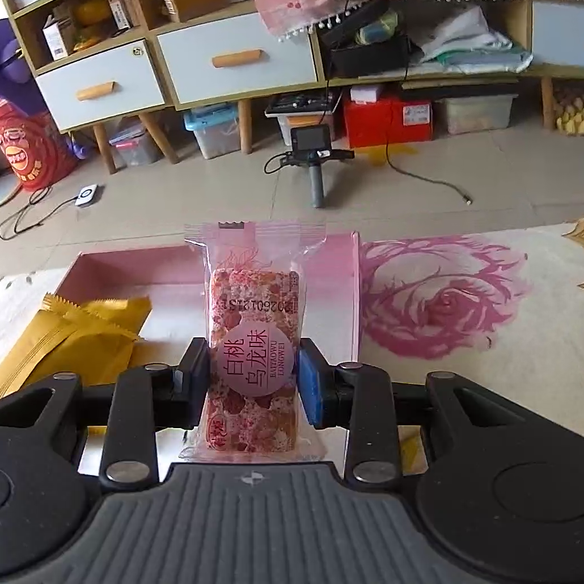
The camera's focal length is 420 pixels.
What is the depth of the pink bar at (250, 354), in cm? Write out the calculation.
Real span ≈ 6.2 cm
Opposite edges: (247, 452), (254, 268)
Span in pixels = √((254 - 247)² + (452 - 268)²) = 184 px
Depth = focal length × real span / span in pixels = 420 × 6.2 / 184 = 14.2 cm
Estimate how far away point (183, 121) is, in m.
1.159
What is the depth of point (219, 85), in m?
1.010
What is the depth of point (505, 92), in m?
0.902
